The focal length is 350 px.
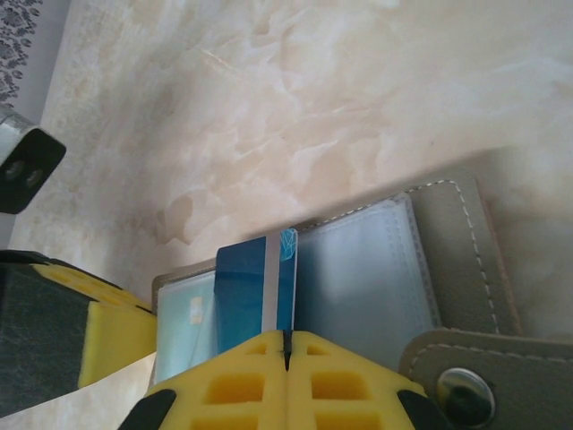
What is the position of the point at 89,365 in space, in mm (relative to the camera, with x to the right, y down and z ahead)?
(-80, 60, 142)

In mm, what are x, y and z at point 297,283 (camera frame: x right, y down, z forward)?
(3, 21, 112)

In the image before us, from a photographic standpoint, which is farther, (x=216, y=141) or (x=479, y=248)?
(x=216, y=141)

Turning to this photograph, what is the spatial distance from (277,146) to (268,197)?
0.02m

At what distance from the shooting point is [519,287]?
0.08 meters

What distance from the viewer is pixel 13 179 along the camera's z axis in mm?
154

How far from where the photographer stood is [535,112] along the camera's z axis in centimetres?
8.4

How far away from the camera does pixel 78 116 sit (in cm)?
40.2

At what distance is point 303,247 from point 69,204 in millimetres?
329

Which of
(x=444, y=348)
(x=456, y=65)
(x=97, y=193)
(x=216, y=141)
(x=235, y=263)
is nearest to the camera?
(x=444, y=348)

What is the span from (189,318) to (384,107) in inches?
4.47

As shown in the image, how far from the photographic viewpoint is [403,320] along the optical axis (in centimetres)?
8.7

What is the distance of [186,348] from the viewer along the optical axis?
14.8 cm

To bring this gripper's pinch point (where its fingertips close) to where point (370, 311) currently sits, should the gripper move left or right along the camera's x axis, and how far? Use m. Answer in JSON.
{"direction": "right", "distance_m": 0.022}

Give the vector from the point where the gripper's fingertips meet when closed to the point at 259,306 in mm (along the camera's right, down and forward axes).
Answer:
(-9, -7, 19)

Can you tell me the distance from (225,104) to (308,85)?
0.06m

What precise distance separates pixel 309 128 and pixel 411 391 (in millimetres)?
100

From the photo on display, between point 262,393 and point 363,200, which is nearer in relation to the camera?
point 262,393

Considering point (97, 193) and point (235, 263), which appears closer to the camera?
point (235, 263)

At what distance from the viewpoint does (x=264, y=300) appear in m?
0.11

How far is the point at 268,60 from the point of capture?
0.16m

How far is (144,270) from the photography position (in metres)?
0.21

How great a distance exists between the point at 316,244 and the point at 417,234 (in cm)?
3.2

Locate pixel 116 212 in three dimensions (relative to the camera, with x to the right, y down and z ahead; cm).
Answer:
(-12.5, -0.4, 25.8)

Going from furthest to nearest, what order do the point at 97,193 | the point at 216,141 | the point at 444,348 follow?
1. the point at 97,193
2. the point at 216,141
3. the point at 444,348

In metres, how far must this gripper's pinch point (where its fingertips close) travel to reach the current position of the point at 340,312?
0.02

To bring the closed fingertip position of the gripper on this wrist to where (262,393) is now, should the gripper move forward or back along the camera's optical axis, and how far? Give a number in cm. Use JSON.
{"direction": "back", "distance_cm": 2.4}
